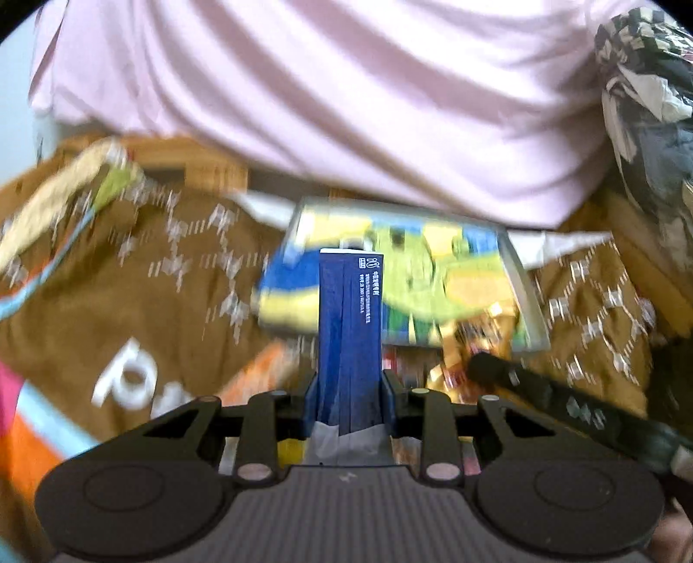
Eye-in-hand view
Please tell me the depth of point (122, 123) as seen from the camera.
16.7 inches.
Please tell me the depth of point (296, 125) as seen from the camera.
17.0 inches.
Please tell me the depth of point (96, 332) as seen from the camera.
9.6 inches.
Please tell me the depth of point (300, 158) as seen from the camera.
18.1 inches.
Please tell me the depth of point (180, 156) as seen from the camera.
18.3 inches.
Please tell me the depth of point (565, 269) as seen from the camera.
17.0 inches.
